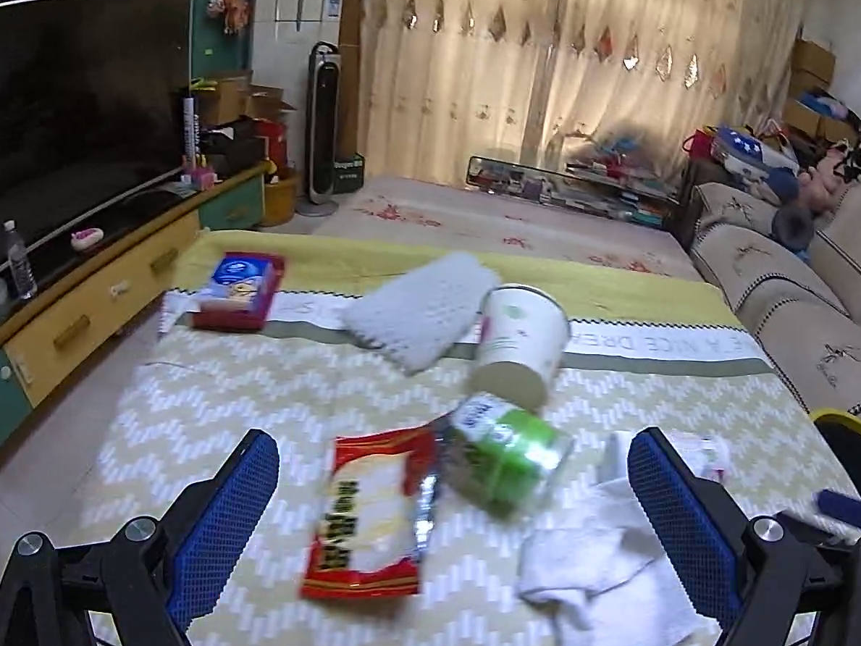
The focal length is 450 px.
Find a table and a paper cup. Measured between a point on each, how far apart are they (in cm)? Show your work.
Table: pixel (250, 389), depth ≈ 31.3 cm
Paper cup: pixel (521, 342), depth ≈ 31.4 cm
Gap in the image plane ≈ 20.6 cm
Depth gap = 31.4 − 31.3 = 0.1 cm
Distance = √(gap in the image plane² + depth gap²) = √(20.6² + 0.1²) = 20.6 cm
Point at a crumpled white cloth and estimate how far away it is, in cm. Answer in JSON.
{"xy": [605, 585], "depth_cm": 21.7}
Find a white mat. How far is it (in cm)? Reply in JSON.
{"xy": [423, 310], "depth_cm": 38.9}
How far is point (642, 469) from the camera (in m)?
0.100
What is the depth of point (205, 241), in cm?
45.9
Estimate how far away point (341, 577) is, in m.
0.197
